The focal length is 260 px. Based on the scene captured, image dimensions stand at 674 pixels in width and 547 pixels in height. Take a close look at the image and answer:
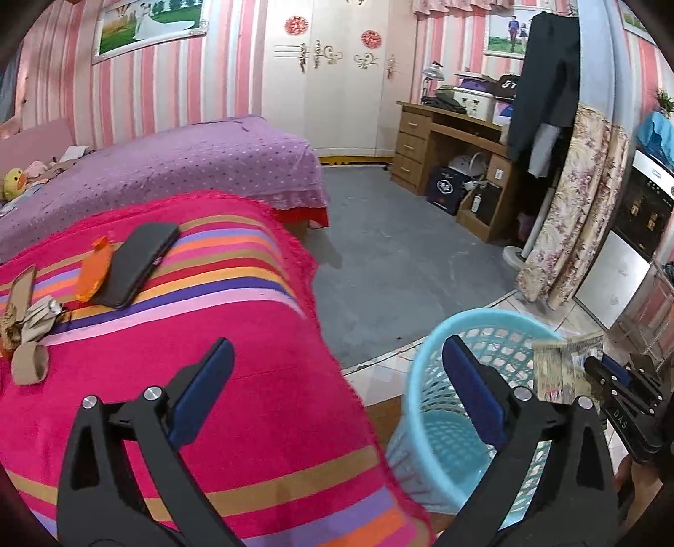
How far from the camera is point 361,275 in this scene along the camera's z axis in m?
1.103

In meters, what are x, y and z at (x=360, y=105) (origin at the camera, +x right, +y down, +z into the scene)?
(0.237, -1.591, 2.189)

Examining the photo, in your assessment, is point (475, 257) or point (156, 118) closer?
point (475, 257)

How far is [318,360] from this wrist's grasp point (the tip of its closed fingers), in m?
0.104

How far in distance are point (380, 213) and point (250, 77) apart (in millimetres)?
2069

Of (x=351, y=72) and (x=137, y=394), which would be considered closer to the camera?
(x=137, y=394)

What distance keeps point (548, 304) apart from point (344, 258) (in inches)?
40.83

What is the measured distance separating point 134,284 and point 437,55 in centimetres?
292.0

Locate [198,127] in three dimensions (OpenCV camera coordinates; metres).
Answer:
(-1.061, -1.082, 1.586)

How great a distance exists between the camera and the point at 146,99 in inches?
66.53

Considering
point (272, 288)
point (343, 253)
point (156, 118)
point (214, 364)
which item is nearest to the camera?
point (214, 364)

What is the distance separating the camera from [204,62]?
175.8cm

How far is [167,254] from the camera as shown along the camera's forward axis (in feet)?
0.914

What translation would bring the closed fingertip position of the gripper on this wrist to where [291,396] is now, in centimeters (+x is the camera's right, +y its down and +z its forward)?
(-3.3, 5.9, 4.1)

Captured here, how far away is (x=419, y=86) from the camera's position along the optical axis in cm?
221.7

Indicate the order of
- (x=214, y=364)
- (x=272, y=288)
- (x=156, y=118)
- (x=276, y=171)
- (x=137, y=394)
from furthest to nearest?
(x=156, y=118) > (x=276, y=171) > (x=272, y=288) > (x=137, y=394) > (x=214, y=364)

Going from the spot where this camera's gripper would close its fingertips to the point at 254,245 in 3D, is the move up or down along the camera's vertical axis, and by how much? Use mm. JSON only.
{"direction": "up", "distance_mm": 63}

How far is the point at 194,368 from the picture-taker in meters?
0.084

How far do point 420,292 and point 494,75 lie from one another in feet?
6.448

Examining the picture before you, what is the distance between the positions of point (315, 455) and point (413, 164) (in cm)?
211.3

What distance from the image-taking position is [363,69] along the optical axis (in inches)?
77.09

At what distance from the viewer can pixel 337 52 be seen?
1767 millimetres

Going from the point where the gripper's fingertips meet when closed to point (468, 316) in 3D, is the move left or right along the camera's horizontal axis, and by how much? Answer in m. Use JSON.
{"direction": "right", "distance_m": 0.142}

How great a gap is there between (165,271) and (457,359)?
0.971 feet

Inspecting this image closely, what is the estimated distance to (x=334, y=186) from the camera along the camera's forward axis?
195.5cm

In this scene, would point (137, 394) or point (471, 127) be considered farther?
point (471, 127)

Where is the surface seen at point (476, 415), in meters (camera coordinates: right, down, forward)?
(0.049, 0.052, 0.071)
